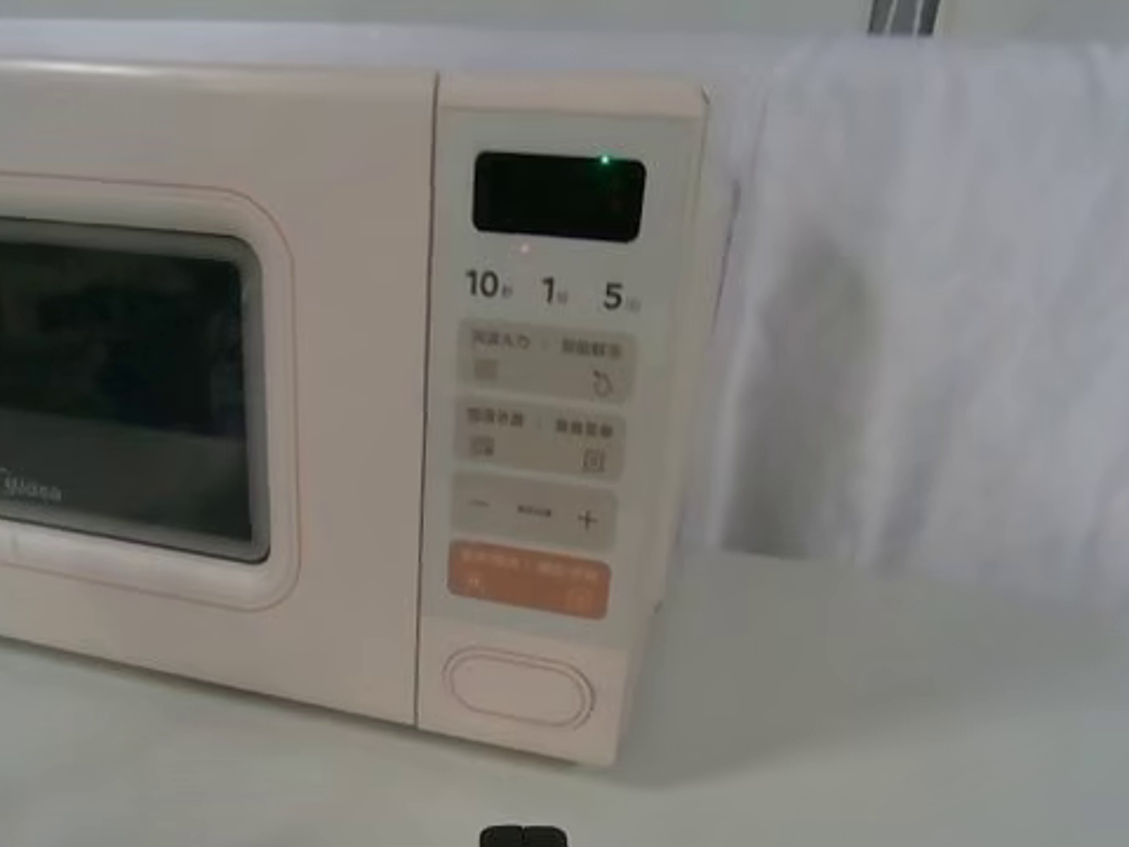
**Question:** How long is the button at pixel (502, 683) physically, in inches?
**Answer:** 2.2 inches

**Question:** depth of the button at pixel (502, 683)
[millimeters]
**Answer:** 355 millimeters

